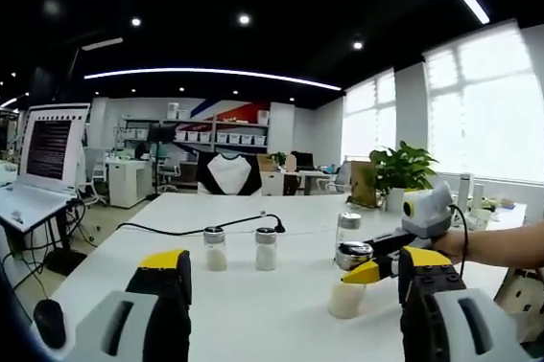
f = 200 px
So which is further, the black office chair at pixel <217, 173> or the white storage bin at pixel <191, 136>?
The white storage bin is further.
